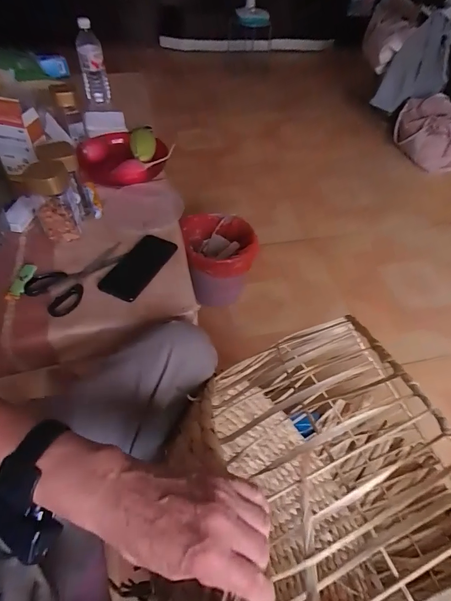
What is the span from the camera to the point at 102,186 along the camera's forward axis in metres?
0.826

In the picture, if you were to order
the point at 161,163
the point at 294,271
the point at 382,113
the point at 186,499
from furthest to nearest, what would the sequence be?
1. the point at 382,113
2. the point at 294,271
3. the point at 161,163
4. the point at 186,499

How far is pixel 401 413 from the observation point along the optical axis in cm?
72.5

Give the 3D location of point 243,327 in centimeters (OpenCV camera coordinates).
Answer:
(6.2, 9.0, 120.1)

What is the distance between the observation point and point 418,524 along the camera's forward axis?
0.667 m

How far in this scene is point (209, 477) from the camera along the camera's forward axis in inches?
11.98

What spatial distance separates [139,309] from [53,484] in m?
0.338

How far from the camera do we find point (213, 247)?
3.729 ft

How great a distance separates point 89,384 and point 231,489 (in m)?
0.240

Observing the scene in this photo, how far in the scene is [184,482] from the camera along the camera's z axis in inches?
11.84

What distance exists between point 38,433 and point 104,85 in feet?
3.859

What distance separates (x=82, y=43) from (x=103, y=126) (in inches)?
10.72

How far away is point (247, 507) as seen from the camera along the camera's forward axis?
1.001ft

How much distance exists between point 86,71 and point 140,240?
708 mm

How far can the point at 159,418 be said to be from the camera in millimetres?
473

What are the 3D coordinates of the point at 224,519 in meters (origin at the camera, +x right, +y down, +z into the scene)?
(-0.001, 0.169, 0.278)

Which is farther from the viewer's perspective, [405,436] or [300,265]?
[300,265]

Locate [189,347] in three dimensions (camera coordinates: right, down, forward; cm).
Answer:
(-5.2, 6.7, 51.3)

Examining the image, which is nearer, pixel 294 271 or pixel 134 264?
pixel 134 264

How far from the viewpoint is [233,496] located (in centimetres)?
30.3

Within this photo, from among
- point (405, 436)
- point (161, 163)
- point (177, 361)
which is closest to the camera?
point (177, 361)

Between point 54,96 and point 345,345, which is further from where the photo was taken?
point 54,96

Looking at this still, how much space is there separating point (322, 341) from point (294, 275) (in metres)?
0.575
